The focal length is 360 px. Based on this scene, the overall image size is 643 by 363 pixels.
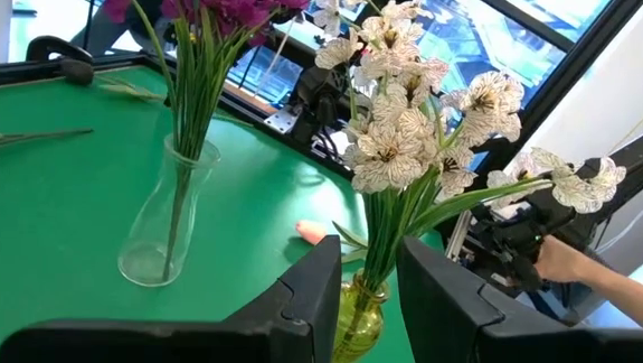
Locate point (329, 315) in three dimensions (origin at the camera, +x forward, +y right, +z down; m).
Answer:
(0.085, 0.002, 0.032)

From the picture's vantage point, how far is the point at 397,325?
1.614 feet

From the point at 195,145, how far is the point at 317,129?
485 millimetres

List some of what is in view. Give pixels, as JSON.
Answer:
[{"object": "clear vase", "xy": [168, 223]}]

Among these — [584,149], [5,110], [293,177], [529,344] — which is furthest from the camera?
[584,149]

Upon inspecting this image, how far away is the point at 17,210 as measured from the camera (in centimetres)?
35.7

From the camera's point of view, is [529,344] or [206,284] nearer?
[529,344]

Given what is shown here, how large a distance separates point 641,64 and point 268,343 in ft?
11.530

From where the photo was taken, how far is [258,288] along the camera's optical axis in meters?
0.425

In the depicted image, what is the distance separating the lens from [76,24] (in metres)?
2.992

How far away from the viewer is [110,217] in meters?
0.405

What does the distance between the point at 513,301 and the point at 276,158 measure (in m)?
0.692

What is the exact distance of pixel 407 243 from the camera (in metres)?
0.097

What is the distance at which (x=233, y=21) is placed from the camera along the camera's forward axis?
26.6cm

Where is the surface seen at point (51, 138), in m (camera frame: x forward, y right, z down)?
(0.466, -0.345, -0.055)

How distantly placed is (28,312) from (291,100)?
0.749m

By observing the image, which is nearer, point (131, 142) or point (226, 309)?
point (226, 309)

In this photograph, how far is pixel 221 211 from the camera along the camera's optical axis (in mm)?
512
